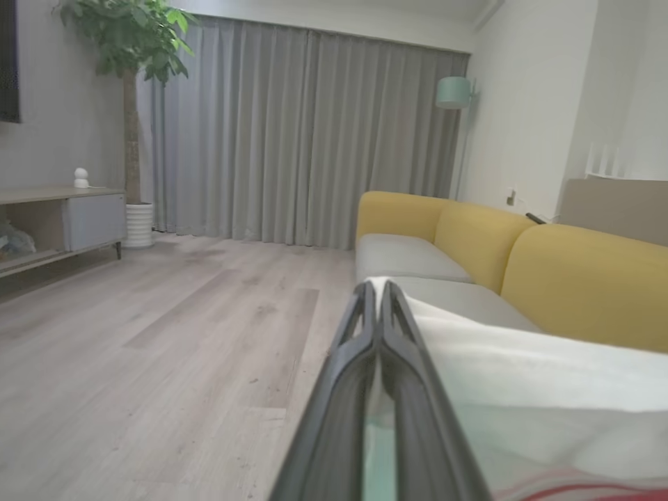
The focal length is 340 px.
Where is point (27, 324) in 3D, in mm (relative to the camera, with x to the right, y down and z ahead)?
(-1330, 324, 1565)

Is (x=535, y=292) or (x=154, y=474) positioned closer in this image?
(x=154, y=474)

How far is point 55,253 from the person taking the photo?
2.080 metres

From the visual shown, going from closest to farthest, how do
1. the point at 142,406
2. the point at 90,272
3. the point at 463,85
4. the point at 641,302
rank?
the point at 641,302, the point at 142,406, the point at 90,272, the point at 463,85

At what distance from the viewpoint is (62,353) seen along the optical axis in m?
1.370

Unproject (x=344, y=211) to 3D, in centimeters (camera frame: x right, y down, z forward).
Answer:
(11.1, -40.2, 357.6)

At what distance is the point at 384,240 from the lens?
239.5 centimetres

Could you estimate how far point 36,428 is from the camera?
3.220ft

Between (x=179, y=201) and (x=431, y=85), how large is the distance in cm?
276.2

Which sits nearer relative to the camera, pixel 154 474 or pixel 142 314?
pixel 154 474

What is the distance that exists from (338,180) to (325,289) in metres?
1.557

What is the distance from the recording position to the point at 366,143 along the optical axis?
11.274 ft

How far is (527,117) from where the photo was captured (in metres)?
1.994

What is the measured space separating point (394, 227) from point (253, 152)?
1638 mm

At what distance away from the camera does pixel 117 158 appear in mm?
2983

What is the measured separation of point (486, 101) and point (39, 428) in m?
3.215

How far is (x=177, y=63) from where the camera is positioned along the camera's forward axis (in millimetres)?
2702
